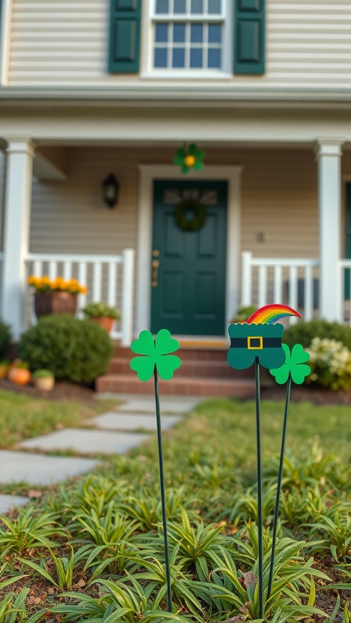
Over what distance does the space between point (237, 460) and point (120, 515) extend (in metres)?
1.02

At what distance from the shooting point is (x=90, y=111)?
6066mm

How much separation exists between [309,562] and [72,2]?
706 cm

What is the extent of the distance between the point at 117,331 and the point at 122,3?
4121 mm

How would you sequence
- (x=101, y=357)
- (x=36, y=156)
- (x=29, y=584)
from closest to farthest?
(x=29, y=584), (x=101, y=357), (x=36, y=156)

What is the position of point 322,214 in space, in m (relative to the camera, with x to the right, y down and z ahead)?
(1.67, -1.11, 5.82)

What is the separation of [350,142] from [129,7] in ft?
10.3

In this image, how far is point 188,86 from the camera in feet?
19.9

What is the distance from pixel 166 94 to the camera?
582 centimetres

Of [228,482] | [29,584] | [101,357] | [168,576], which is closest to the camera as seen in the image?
[168,576]

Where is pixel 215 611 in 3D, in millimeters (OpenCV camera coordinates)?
(99, 742, 1263)

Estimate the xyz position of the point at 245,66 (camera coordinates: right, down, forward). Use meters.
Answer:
(0.85, -3.00, 6.25)

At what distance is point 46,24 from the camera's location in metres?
6.50

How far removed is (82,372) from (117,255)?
251 centimetres

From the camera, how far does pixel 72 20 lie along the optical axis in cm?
646

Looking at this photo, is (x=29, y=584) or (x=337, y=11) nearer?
(x=29, y=584)

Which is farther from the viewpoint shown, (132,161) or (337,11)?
(132,161)

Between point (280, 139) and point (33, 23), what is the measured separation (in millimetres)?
3496

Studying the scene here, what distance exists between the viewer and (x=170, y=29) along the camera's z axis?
6562 millimetres

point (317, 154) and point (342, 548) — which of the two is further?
point (317, 154)

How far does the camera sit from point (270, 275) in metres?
7.45

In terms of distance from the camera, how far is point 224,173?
746 centimetres

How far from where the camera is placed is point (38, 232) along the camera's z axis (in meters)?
7.68
